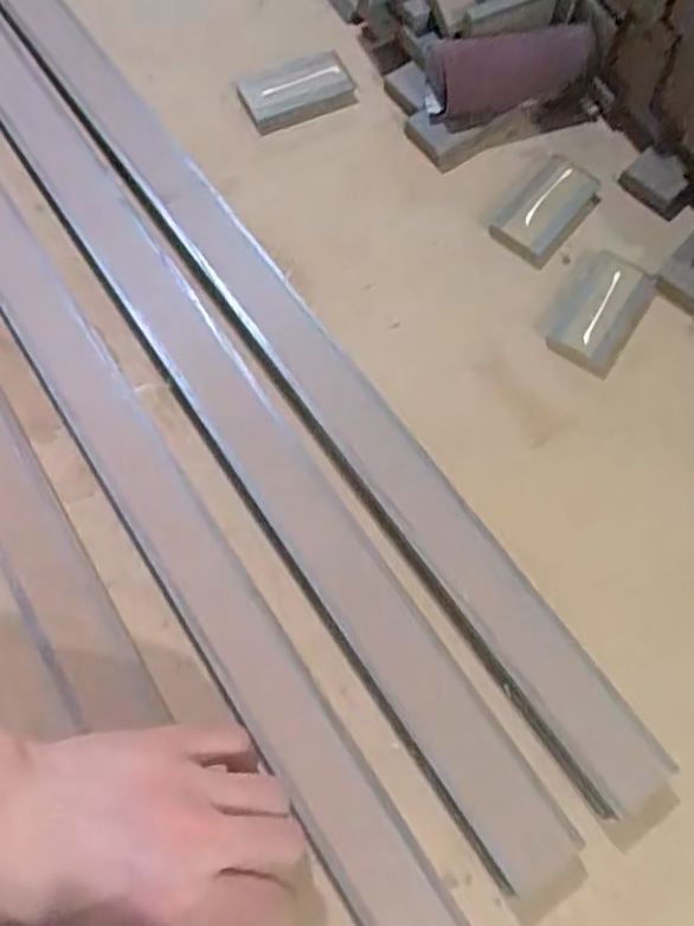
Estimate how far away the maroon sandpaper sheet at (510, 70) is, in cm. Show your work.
Opposite edges: (429, 85), (593, 63)
True span ≈ 11.9 cm
Apparent span = sqrt((593 - 429)^2 + (85 - 63)^2) = 165 px
Focal length ≈ 690 px
Depth = focal length * true span / apparent span = 690 * 11.9 / 165 = 49.8 cm
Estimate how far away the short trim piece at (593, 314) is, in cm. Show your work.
Opposite edges: (629, 263), (569, 360)
True span ≈ 7.5 cm
Apparent span = sqrt((629 - 569)^2 + (360 - 263)^2) = 114 px
Depth = focal length * true span / apparent span = 690 * 7.5 / 114 = 45.4 cm
